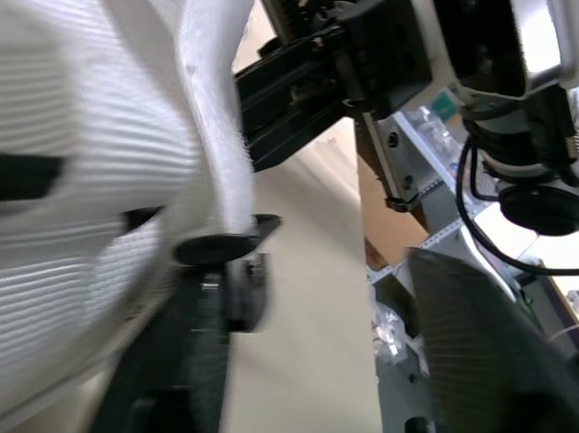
From the viewpoint of this shot, is pixel <205, 179> under 11 centimeters away?
A. Yes
B. No
A
Find out if the loose white strap @ <213, 99> is farther than 5.6 centimeters from the camera
A. No
B. Yes
B
What's the depth to pixel <190, 309>?
A. 7.1 centimeters
B. 4.9 centimeters
A
How far is the loose white strap @ <213, 99> away from pixel <227, 206>?
A. 2.1 centimeters
B. 4.0 centimeters
A
Checking: how far is pixel <89, 284> from pixel <190, 309>?
1.7 centimeters.
What's the difference between how far pixel <467, 83> is and how far pixel <188, 264> is from the camera?
A. 11.1 centimeters
B. 6.0 centimeters
C. 3.3 centimeters
D. 20.5 centimeters
B
Is pixel <365, 3> nearer the camera than pixel <227, 206> is?
A. Yes
B. No
B
